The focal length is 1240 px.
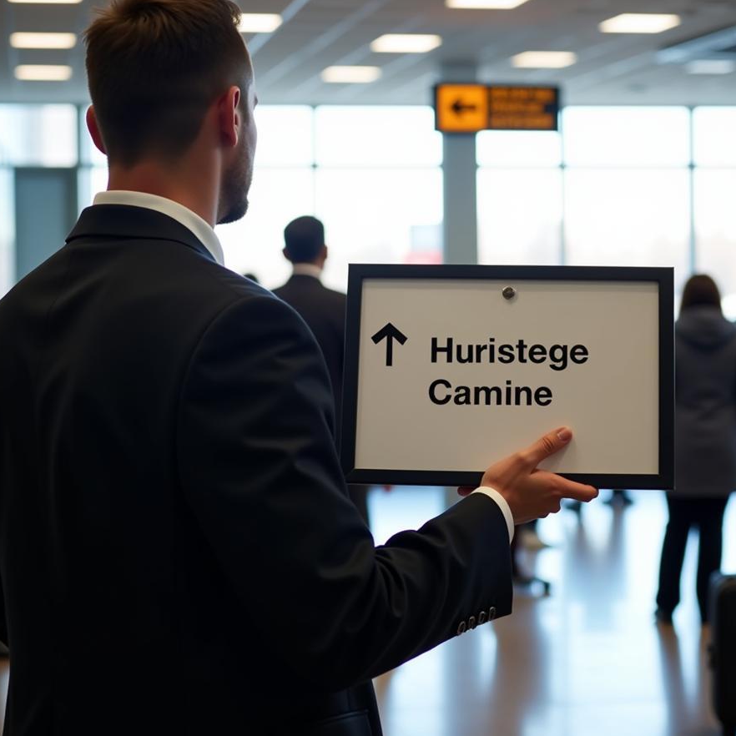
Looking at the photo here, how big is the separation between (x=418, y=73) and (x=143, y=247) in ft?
40.1

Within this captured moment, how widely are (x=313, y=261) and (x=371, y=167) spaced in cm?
1042

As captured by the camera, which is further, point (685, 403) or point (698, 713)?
point (685, 403)

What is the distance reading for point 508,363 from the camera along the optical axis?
1.50 m

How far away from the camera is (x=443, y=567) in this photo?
126 centimetres

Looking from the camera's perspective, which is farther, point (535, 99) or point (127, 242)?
point (535, 99)

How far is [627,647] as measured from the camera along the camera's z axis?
234 inches

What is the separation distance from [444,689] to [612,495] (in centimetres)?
679

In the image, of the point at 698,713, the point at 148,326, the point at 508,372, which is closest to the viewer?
the point at 148,326

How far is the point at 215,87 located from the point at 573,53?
11360 millimetres

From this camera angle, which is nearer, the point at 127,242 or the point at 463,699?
the point at 127,242

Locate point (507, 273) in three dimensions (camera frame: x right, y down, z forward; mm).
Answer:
(173, -117, 1536)

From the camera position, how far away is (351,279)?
155 cm

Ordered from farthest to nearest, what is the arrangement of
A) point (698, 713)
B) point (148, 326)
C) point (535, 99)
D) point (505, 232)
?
point (505, 232)
point (535, 99)
point (698, 713)
point (148, 326)

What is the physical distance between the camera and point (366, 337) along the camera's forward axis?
5.05 ft

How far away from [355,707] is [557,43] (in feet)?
36.0

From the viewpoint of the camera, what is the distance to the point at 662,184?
15.8 meters

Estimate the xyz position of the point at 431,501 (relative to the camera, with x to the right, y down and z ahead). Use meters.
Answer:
(0.58, 1.24, 11.52)

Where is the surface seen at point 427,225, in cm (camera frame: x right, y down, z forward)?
(75, -179, 1558)

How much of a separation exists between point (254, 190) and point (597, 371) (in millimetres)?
13557

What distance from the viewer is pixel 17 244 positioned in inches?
595

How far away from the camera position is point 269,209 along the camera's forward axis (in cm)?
1532

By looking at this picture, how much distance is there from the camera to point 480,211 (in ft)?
50.3
